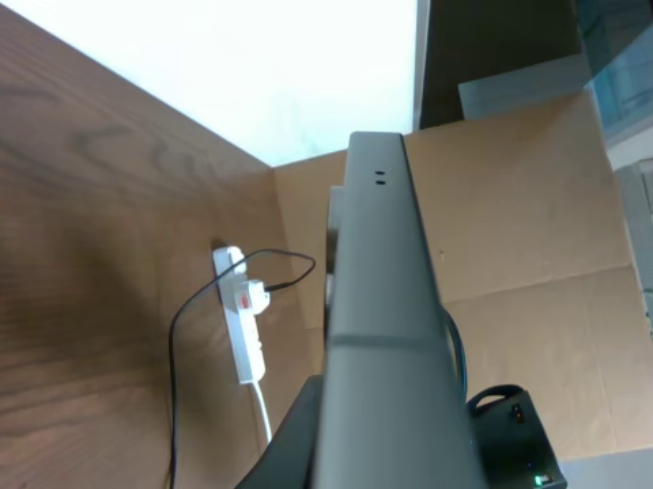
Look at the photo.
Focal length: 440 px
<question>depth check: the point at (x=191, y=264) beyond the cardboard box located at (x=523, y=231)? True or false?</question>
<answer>False.</answer>
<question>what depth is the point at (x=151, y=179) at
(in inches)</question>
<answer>21.8 in or so.</answer>
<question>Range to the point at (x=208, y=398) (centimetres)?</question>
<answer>I'd say 57.5 cm.</answer>
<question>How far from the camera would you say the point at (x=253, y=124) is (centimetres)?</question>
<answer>Roughly 78.5 cm from the viewpoint.</answer>
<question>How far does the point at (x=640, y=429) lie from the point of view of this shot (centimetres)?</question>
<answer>Around 95.1 cm.</answer>
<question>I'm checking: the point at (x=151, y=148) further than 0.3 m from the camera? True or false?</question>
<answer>True.</answer>
